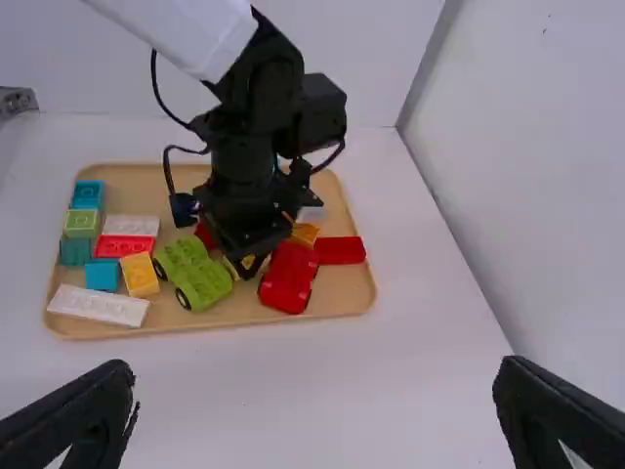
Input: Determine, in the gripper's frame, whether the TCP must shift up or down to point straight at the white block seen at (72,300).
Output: Shift down.
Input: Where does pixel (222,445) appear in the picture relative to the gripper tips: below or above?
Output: In the picture, pixel (222,445) is below the gripper tips.
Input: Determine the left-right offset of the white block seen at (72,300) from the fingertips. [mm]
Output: From here, 260 millimetres left.
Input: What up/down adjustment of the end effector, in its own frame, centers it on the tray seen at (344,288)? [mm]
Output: It's 204 millimetres down.
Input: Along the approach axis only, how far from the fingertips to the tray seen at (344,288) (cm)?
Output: 35.2 centimetres in the pointing direction.
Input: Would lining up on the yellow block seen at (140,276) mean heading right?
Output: No
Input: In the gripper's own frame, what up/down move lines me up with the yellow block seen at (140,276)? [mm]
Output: It's 153 millimetres down in the gripper's frame.
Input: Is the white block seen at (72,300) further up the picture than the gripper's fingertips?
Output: Yes.
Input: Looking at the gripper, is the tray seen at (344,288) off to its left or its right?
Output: Right, no doubt.
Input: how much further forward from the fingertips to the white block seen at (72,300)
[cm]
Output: Approx. 26.6 centimetres.
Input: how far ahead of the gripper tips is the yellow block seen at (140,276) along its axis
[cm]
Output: That'd be 29.9 centimetres.
